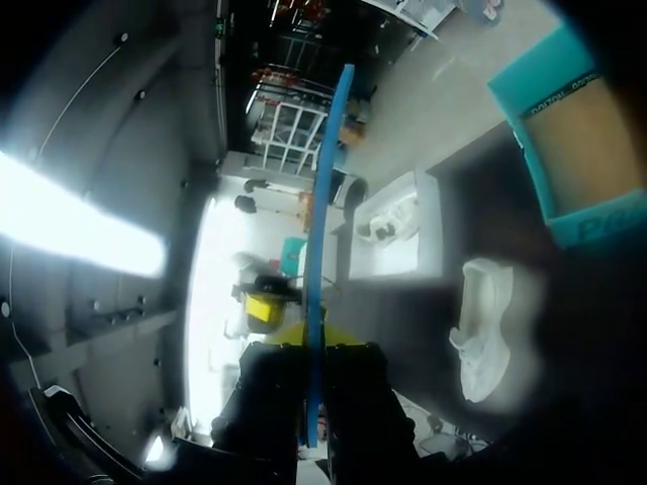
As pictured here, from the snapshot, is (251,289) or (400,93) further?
(400,93)

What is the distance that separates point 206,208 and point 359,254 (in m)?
4.517

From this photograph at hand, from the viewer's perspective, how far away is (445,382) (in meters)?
0.365

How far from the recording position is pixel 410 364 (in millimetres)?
501

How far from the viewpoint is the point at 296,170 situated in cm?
489.5

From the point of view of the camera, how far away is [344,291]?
1.048m

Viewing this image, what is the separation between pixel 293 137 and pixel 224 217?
2.293 meters

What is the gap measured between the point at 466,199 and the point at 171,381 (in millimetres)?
6000

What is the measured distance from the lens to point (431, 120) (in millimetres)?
1521

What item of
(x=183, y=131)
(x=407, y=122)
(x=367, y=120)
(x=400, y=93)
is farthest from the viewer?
(x=183, y=131)

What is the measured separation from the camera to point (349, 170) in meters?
3.325

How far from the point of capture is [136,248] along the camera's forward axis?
2.684 metres

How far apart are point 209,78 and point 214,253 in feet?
11.577

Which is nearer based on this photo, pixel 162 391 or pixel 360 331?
pixel 360 331

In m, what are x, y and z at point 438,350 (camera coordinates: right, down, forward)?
(0.306, 0.268, 0.426)

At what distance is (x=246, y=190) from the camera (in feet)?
15.229

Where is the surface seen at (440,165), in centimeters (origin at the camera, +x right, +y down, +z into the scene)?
(36.8, -23.5, 53.0)
